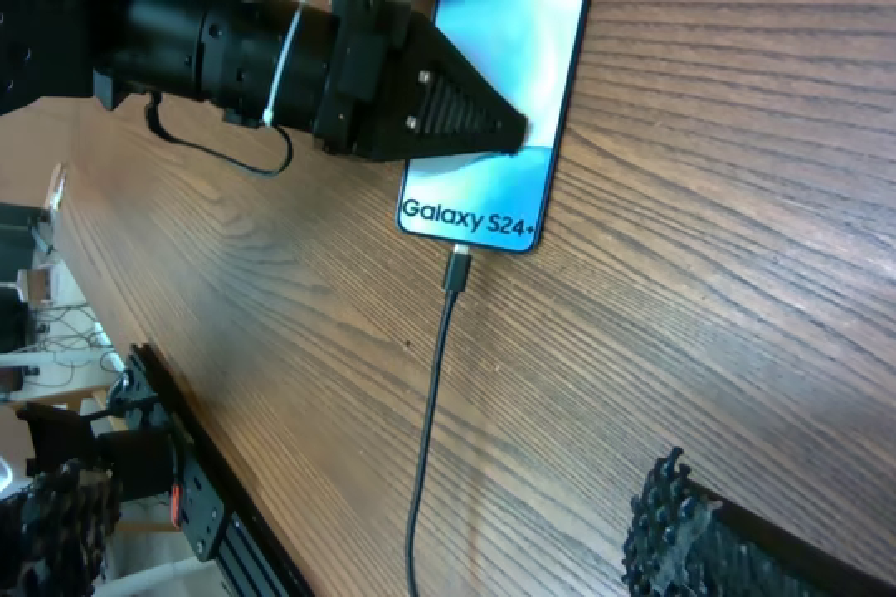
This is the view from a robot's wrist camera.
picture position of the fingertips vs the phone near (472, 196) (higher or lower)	Lower
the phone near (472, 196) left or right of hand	Right
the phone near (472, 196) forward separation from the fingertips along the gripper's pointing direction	22 cm
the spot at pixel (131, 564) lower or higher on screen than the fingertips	Lower
